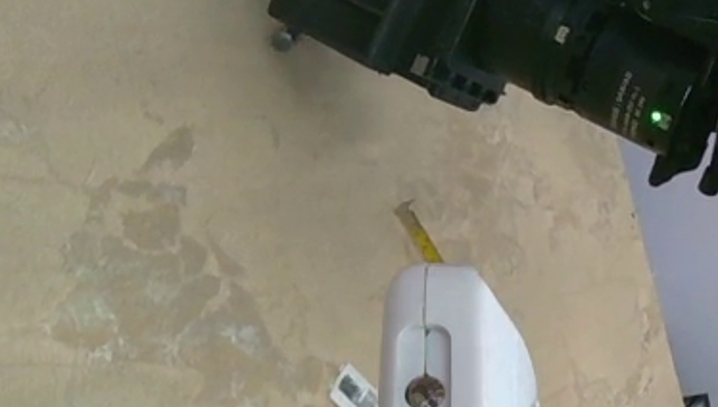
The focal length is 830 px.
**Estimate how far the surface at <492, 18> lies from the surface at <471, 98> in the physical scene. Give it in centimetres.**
About 5.0 cm, straight-line.

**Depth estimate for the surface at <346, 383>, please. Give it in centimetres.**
43.1 cm from the camera.

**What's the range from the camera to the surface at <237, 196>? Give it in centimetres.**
Looks like 41.2 cm.

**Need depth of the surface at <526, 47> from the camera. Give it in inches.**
Close to 14.7 in.

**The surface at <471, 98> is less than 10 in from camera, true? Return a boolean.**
false

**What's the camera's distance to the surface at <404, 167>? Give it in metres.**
I'd say 0.519 m.

